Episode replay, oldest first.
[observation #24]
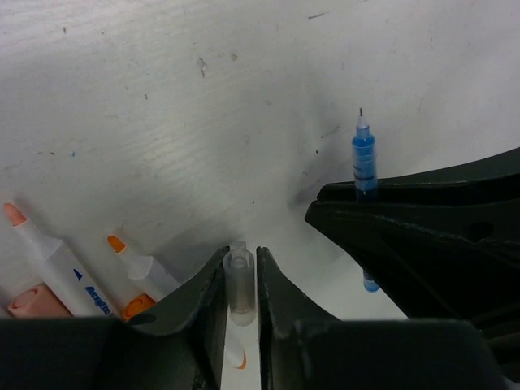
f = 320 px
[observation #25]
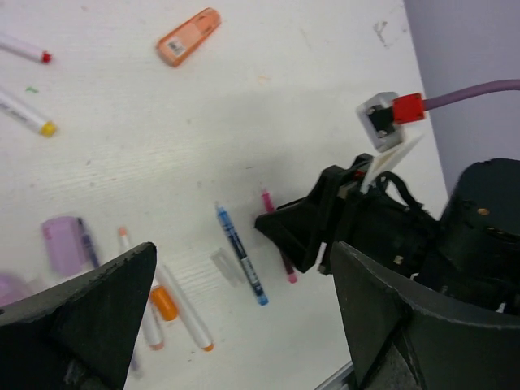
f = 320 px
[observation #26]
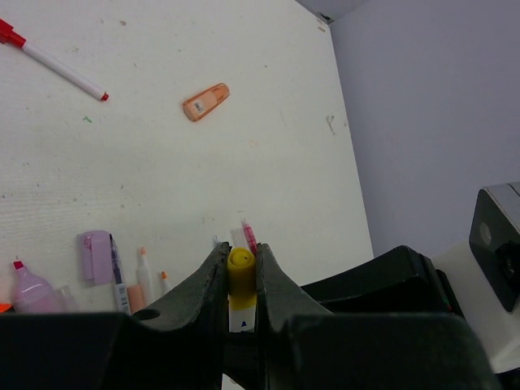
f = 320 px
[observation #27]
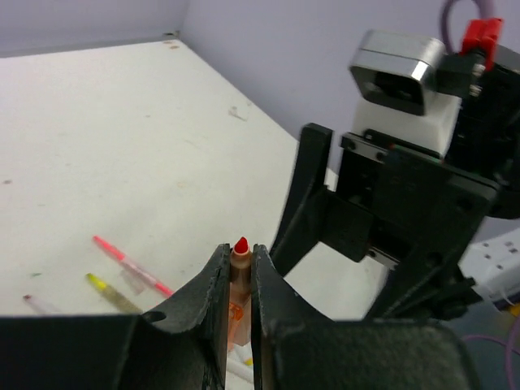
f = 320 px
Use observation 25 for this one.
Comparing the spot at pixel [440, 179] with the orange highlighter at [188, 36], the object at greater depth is the spot at pixel [440, 179].
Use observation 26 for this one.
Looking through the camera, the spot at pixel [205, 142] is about 0.40 meters away.
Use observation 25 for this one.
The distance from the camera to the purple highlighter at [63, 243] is 0.24 meters.
